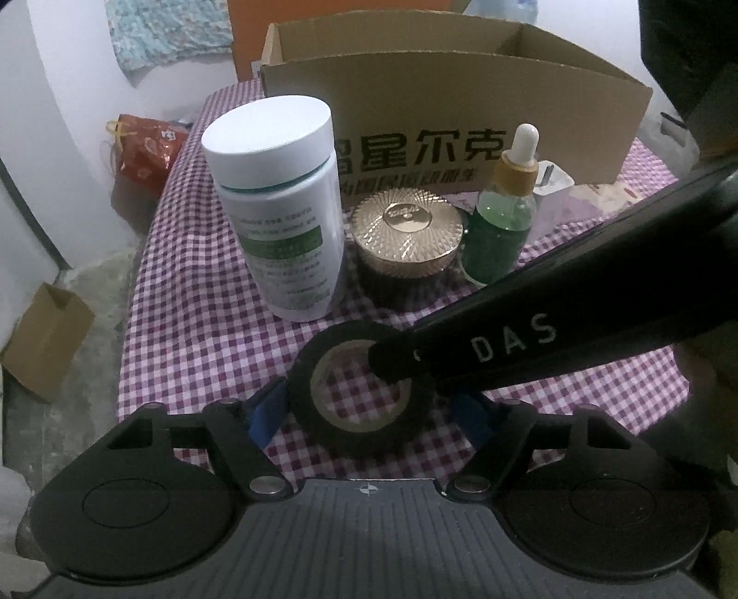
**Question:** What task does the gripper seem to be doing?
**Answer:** Grasping a roll of tape

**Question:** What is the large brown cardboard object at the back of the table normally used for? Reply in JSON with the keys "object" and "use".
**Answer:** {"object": "cardboard box", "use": "storing or shipping goods"}

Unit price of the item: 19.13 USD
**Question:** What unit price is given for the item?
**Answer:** The unit price given is 19.13 USD.

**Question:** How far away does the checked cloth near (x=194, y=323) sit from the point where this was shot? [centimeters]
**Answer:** 18.1

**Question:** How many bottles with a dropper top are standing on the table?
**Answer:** Just one

